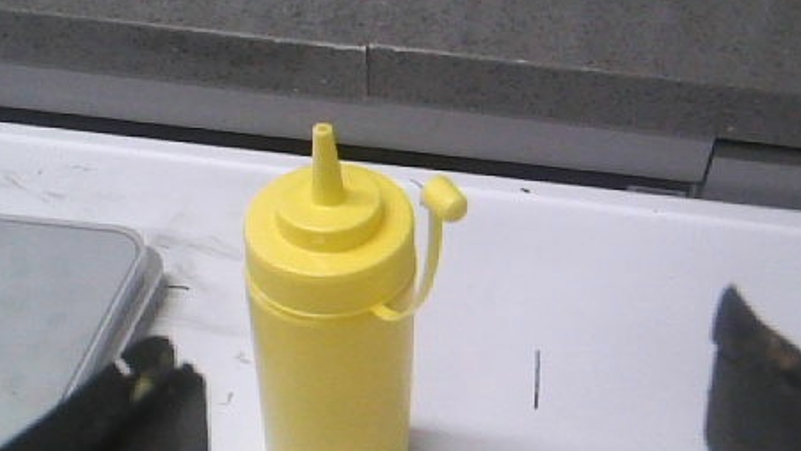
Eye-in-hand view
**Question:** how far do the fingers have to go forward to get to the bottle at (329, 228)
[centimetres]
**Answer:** It's 16.4 centimetres.

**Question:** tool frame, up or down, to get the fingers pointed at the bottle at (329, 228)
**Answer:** It's down.

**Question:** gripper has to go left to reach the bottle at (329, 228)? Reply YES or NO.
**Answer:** YES

